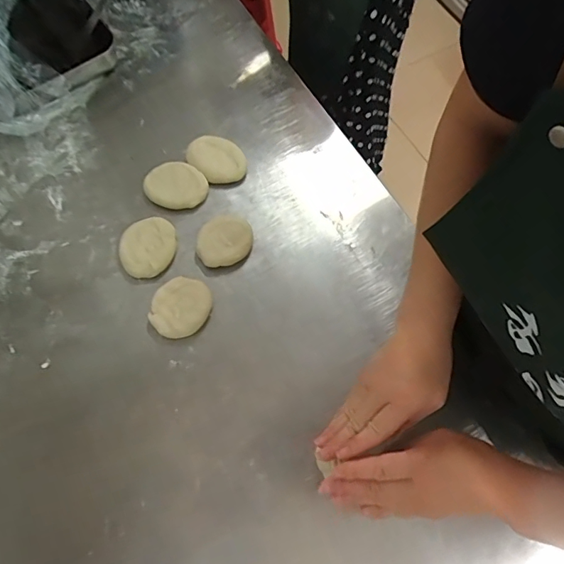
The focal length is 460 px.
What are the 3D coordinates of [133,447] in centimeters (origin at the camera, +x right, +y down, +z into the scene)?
(-15.9, 17.8, 48.8)

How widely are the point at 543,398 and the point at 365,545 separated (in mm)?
252

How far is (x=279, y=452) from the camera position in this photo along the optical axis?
0.49 meters

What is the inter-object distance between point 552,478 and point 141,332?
0.43m

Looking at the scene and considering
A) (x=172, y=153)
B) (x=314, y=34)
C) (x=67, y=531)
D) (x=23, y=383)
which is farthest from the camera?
(x=314, y=34)

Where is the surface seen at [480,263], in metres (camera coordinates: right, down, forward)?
(0.140, -0.013, 0.321)

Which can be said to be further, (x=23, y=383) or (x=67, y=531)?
(x=23, y=383)

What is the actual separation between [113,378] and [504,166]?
0.44 meters

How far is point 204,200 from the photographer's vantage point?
23.68 inches

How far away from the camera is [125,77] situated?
694mm

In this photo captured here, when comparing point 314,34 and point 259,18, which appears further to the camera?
point 259,18

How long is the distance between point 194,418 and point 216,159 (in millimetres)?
334

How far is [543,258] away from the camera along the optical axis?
0.906ft

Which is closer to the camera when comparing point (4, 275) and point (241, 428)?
point (241, 428)

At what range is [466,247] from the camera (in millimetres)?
328

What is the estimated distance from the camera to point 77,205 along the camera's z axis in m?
0.60

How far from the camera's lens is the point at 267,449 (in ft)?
1.61

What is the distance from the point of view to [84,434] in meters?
0.49

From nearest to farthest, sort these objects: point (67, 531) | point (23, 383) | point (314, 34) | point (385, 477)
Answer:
1. point (385, 477)
2. point (67, 531)
3. point (23, 383)
4. point (314, 34)

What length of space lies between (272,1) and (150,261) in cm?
119.9

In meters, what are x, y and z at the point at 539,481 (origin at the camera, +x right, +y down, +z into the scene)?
(0.203, 0.157, 0.359)

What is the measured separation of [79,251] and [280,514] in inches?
15.46

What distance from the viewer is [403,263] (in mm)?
571
